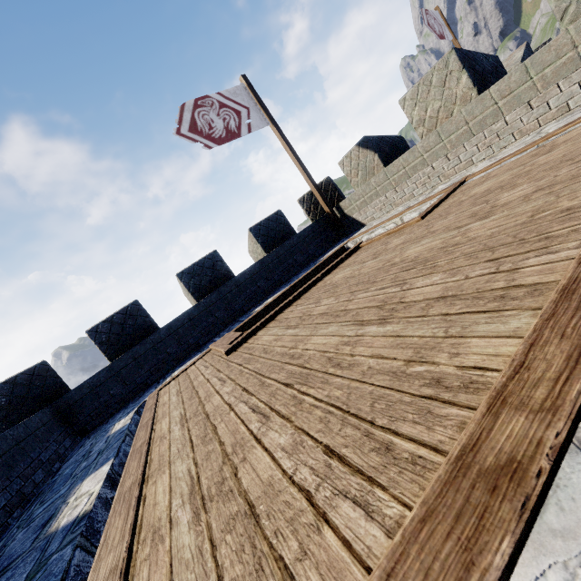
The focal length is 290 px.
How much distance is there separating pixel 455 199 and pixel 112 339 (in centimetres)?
782

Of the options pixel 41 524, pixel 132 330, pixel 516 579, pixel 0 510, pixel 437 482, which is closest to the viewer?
pixel 516 579

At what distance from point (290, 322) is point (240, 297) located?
4775 mm

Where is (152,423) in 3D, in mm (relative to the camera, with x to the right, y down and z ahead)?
(-1680, 1625, 3549)

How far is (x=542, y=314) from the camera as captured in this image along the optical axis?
1087 millimetres

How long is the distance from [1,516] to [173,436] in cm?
296

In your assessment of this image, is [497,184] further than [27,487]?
No

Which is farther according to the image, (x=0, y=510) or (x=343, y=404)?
(x=0, y=510)

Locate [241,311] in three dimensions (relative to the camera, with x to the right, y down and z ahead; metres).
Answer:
(-1.38, 0.61, 8.25)

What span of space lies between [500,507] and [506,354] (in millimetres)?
594

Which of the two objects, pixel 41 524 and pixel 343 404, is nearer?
pixel 343 404

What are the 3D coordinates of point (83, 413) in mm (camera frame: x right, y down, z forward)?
(-4657, 2774, 6551)

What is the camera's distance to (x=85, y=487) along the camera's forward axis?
9.82 ft

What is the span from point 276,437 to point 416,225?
145 inches

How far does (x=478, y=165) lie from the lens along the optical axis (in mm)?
5379

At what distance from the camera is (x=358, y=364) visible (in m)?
1.71

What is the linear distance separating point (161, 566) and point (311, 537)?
799 millimetres

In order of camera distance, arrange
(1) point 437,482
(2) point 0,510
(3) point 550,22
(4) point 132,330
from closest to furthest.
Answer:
1. (1) point 437,482
2. (2) point 0,510
3. (4) point 132,330
4. (3) point 550,22

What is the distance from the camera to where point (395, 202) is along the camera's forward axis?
24.9ft

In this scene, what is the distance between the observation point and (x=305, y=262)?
30.3ft

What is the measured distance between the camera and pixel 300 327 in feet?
10.7

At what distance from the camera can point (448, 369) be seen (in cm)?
120

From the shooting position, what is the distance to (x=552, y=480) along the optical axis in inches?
26.1
